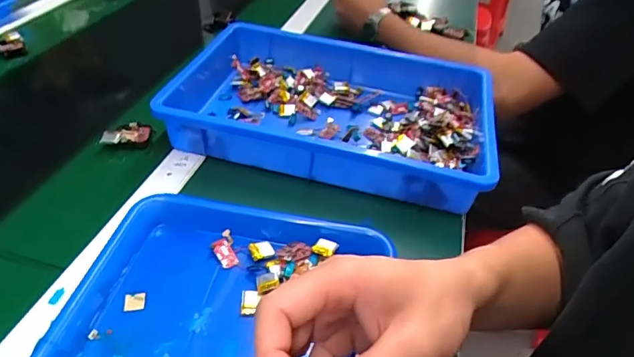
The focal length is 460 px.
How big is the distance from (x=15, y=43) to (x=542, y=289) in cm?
75.3

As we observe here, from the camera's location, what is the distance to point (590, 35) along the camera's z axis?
556 millimetres

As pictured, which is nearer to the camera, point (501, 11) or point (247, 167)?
point (247, 167)

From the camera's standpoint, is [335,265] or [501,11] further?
[501,11]

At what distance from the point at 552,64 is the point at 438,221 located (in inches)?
9.96

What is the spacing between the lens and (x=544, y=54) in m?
0.56

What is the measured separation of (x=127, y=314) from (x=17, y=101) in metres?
1.16

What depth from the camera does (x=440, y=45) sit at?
0.65 meters

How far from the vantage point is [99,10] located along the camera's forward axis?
36.69 inches

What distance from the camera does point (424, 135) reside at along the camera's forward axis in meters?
0.54

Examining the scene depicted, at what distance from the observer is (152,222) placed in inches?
16.92

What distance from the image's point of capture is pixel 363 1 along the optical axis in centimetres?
79.3

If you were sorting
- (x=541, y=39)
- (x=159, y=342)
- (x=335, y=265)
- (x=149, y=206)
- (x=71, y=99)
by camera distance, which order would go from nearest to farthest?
(x=335, y=265)
(x=159, y=342)
(x=149, y=206)
(x=541, y=39)
(x=71, y=99)

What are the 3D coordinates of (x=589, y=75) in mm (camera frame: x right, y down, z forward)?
(344, -130, 576)

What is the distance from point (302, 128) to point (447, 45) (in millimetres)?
255

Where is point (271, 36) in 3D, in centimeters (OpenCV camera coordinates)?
(-6.5, -20.4, 65.6)

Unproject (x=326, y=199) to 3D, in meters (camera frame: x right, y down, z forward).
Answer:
(0.010, 0.023, 0.492)

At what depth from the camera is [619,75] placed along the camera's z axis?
58.6 centimetres

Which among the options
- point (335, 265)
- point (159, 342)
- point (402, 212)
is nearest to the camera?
point (335, 265)

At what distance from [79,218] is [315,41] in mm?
383

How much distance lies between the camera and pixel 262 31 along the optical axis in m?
0.65

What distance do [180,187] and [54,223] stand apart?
6.26 inches

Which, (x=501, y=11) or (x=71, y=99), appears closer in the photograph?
(x=71, y=99)
